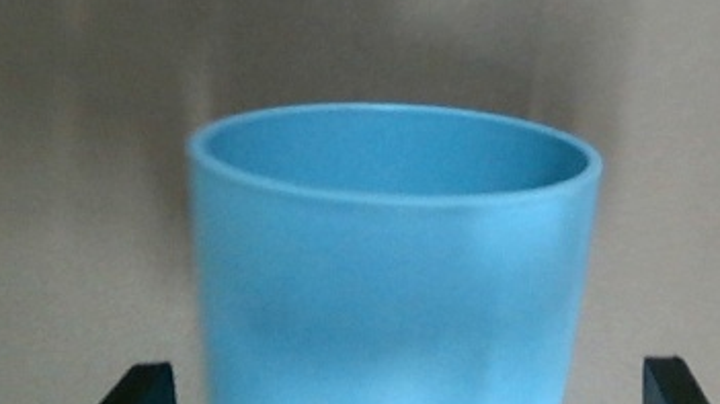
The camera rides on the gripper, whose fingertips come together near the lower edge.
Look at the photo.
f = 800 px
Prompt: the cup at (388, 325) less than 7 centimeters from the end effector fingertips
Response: Yes

